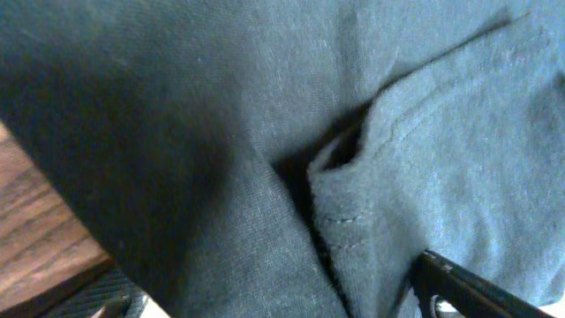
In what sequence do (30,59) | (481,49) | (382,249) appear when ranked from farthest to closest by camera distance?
1. (481,49)
2. (382,249)
3. (30,59)

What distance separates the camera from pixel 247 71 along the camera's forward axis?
9.1 cm

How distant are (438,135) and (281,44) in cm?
7.2

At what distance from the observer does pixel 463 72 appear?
0.118 metres

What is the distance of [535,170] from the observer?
128mm

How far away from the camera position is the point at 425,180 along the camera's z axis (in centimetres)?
11.1

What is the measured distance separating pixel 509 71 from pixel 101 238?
0.172 m

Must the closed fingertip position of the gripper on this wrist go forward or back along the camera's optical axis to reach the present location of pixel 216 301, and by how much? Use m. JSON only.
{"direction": "back", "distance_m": 0.021}

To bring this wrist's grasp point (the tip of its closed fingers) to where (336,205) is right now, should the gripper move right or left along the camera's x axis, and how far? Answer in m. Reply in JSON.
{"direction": "right", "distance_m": 0.017}

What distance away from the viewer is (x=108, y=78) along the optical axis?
0.080 metres

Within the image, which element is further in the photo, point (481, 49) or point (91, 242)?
point (481, 49)

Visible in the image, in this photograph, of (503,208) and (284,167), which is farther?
(503,208)

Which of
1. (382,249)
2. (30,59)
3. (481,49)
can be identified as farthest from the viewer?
(481,49)

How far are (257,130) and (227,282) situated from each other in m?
0.046

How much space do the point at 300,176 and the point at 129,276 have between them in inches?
2.35

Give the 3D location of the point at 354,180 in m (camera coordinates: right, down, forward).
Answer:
(0.022, 0.007, 0.090)

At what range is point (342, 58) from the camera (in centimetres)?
10.0

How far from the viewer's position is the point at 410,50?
0.112 m

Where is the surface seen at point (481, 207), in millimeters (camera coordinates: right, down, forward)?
(83, 20, 120)

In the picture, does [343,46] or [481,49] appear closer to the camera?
[343,46]

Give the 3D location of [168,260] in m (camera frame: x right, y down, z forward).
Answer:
(-0.032, 0.028, 0.080)

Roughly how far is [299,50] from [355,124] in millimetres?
32

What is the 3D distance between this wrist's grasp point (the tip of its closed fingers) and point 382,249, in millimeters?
34

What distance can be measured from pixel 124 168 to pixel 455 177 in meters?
0.121

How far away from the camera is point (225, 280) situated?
76mm

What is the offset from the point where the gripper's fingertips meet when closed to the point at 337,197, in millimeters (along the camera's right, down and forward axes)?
(18, -22, -7)

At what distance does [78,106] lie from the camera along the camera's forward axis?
3.09 inches
